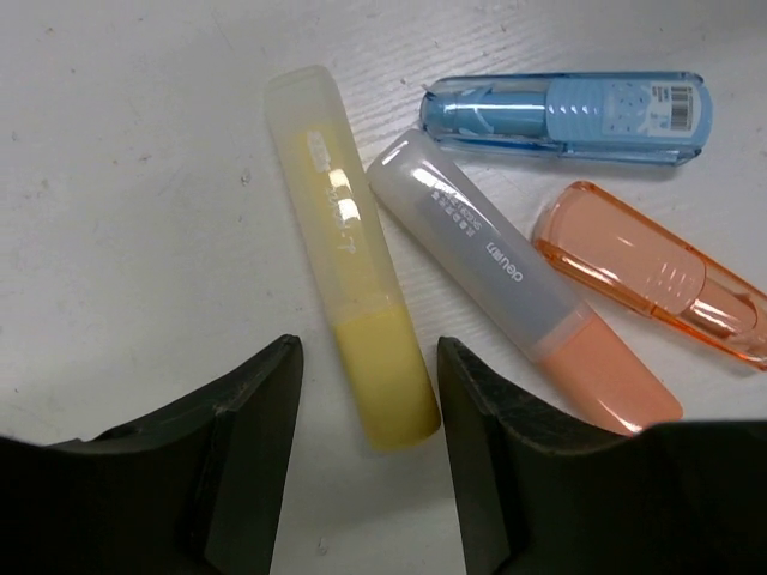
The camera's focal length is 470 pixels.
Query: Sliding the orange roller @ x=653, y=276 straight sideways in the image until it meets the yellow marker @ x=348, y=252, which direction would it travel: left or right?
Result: left
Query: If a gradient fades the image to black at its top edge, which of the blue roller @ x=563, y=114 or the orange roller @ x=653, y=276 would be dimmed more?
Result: the blue roller
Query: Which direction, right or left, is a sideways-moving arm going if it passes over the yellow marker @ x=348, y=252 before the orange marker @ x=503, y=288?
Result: right
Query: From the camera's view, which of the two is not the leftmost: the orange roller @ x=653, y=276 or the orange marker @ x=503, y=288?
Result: the orange roller
